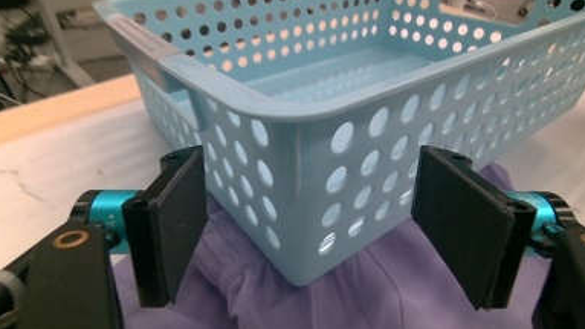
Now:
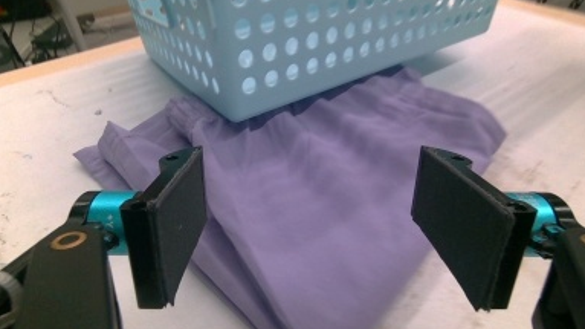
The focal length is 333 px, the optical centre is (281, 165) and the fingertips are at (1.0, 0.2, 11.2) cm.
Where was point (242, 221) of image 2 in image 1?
out of view
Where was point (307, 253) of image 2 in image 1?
out of view
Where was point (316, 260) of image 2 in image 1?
out of view
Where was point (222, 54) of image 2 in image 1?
[299, 214]
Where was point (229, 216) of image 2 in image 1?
out of view
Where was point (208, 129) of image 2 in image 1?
[257, 292]
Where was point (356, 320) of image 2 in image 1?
out of view
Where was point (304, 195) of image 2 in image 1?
out of view
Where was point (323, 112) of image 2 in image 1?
[397, 238]
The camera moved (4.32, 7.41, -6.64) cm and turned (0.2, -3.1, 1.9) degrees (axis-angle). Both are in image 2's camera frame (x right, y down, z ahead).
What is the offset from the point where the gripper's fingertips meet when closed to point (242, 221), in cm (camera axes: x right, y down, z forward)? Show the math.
Same point in image 1: out of view, so can't triangulate
Depth ~ 16.1 cm
Right of the camera = (x - centre x) * depth / focal length = (242 - 281) * 16.1 / 333 = -1.9 cm
Down from the camera = (y - centre y) * depth / focal length = (221 - 165) * 16.1 / 333 = 2.7 cm
Offset = (right, down, depth) - fingertips = (-1.9, 2.7, 16.1) - (1.0, 0.2, 11.2) = (-2.9, 2.5, 4.9) cm
Is that point where the fingertips would close? no
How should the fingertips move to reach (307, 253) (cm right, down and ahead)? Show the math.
Same point in image 1: out of view, so can't triangulate
Depth ~ 15.7 cm
Right of the camera = (x - centre x) * depth / focal length = (307 - 281) * 15.7 / 333 = 1.2 cm
Down from the camera = (y - centre y) * depth / focal length = (253 - 165) * 15.7 / 333 = 4.1 cm
Offset = (right, down, depth) - fingertips = (1.2, 4.1, 15.7) - (1.0, 0.2, 11.2) = (0.2, 3.9, 4.5) cm
Is that point where the fingertips would close? no
